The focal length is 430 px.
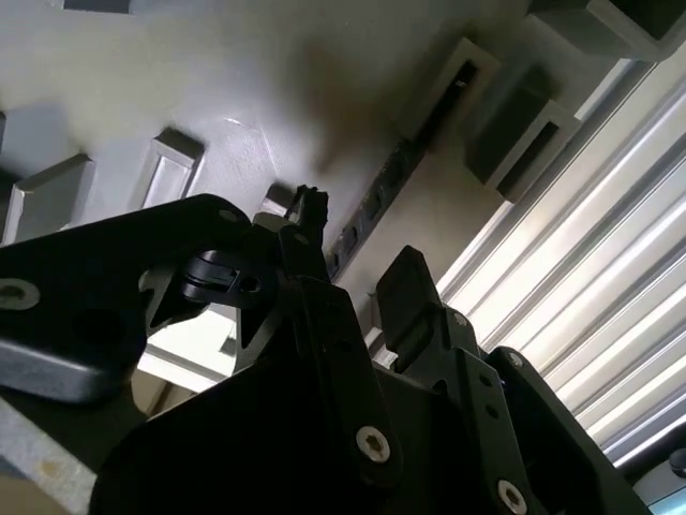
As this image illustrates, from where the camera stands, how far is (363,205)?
0.588 ft

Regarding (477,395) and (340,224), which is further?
(340,224)

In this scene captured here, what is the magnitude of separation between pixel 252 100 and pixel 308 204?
55 millimetres

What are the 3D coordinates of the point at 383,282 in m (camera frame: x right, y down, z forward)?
(0.015, 0.009, 0.150)

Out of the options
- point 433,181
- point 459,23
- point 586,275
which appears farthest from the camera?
point 586,275

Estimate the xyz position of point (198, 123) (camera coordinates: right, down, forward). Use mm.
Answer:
(-56, -51, 164)

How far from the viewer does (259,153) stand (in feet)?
0.557

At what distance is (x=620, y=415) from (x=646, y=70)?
0.656 feet

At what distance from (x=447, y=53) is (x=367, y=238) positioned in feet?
0.244

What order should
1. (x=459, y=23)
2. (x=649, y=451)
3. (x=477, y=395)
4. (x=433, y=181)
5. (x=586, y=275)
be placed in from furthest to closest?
1. (x=649, y=451)
2. (x=586, y=275)
3. (x=433, y=181)
4. (x=459, y=23)
5. (x=477, y=395)

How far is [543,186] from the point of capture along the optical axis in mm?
184

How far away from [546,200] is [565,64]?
57mm

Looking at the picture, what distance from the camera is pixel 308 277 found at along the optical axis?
103mm

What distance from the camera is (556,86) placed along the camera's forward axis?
6.16 inches

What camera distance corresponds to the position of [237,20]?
0.482 ft

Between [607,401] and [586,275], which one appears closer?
[586,275]

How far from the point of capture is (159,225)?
0.091 m

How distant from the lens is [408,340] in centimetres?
12.4

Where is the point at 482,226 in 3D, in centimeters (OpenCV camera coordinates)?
(6.2, -1.3, 18.5)

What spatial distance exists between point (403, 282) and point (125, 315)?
0.288 ft

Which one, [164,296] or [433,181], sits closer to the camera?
[164,296]

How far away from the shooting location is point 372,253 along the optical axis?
0.626 ft

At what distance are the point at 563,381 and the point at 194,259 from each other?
22.9 centimetres
